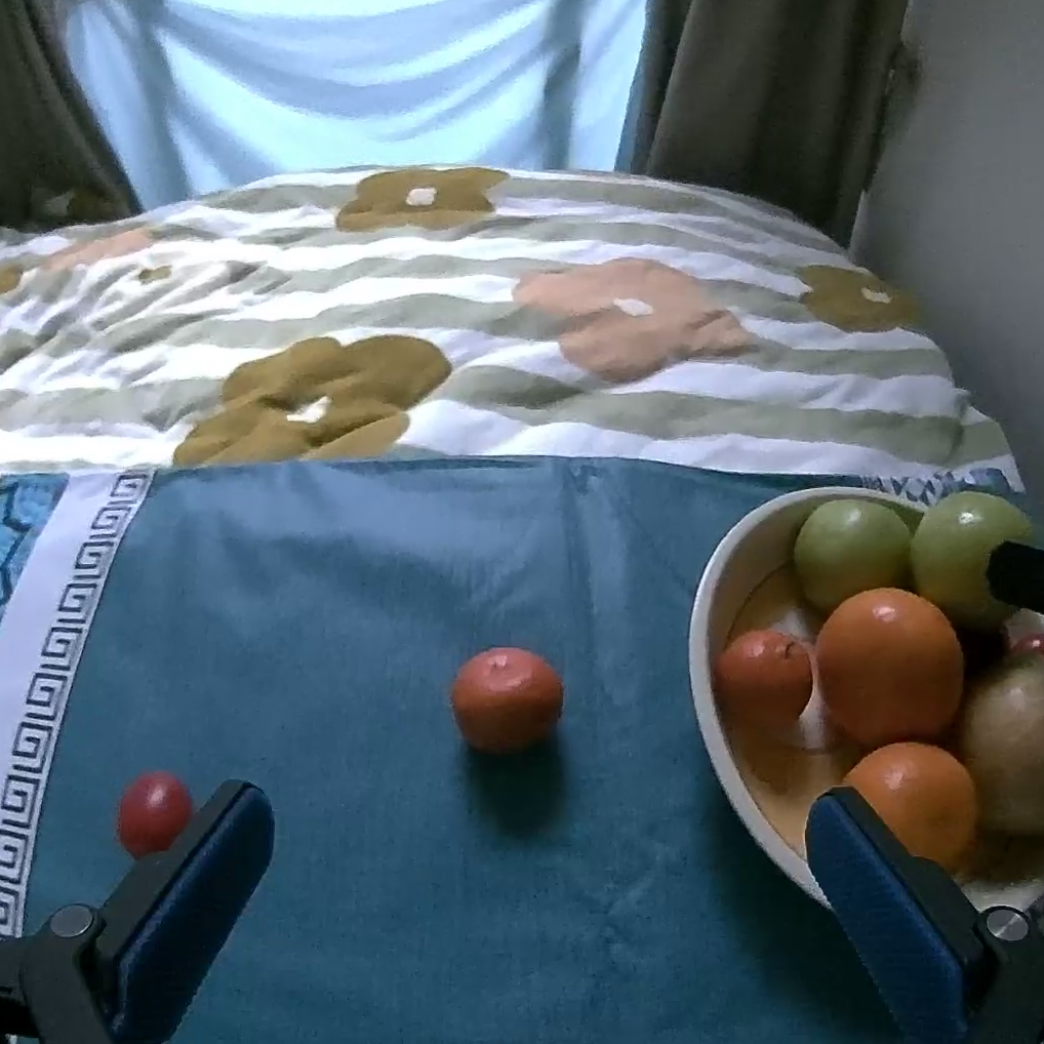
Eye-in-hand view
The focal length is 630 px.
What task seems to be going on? The gripper seems to be moving pieces of produce between the cloth and the bowl.
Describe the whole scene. A teal cloth with a patterned white border is spread in front of a striped, flower-print bedcover, with a curtained window behind. A round orange-red fruit and a small red one lie on the cloth, and a pale bowl of green, orange and red produce sits at the right. Two dark gripper fingers with blue pads reach in from the bottom.
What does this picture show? It shows a gripper over a teal cloth with loose round produce and a filled pale bowl, in front of a flower-patterned bedcover.
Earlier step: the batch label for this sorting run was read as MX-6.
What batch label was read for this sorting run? MX-6
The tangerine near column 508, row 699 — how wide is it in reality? 3.8 cm
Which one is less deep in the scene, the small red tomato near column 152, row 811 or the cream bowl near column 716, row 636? The small red tomato
